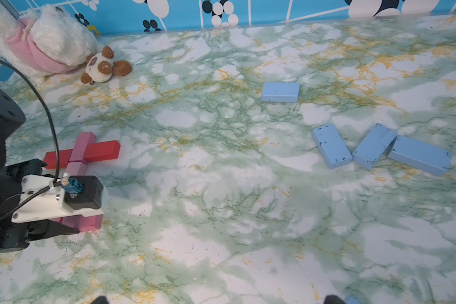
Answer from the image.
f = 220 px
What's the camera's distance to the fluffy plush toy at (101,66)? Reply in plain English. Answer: Looks like 47.4 centimetres.
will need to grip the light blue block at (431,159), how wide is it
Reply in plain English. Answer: Around 3.3 centimetres, I'd say.
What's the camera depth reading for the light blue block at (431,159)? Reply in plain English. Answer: The light blue block at (431,159) sits about 27.7 centimetres away.
